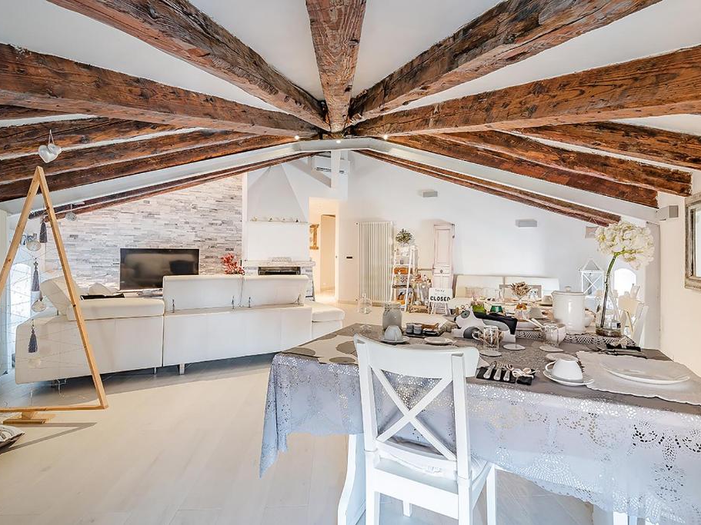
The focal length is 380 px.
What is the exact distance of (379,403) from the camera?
158cm

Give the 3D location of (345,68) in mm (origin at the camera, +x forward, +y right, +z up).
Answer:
(2146, -29, 1088)

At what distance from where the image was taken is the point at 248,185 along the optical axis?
8.21 m

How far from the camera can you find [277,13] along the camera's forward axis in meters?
1.81

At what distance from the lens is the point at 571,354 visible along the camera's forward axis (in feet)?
5.81

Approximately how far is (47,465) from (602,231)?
11.4ft

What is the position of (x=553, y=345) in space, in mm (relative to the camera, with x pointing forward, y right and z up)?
(1943, 1043, -426)

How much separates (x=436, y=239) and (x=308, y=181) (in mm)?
3183

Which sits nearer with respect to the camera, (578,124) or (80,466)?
(80,466)

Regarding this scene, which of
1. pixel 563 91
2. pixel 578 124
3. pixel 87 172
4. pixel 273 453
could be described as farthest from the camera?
pixel 87 172

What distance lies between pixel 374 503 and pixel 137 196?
6348 millimetres

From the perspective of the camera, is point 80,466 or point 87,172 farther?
point 87,172

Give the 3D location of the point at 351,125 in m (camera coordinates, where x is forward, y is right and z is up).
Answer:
(3.96, 0.01, 1.41)

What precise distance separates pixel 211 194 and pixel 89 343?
5191 mm

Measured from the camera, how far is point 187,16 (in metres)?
1.64

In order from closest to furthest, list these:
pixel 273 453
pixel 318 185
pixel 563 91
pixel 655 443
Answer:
pixel 655 443 < pixel 273 453 < pixel 563 91 < pixel 318 185

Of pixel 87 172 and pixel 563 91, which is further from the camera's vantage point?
pixel 87 172

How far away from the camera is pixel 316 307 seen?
16.1ft

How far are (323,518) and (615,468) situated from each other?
4.21 feet

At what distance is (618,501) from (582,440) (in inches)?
8.3

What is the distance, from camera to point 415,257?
8684 millimetres

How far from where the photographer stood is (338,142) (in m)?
5.46

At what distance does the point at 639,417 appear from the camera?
47.2 inches
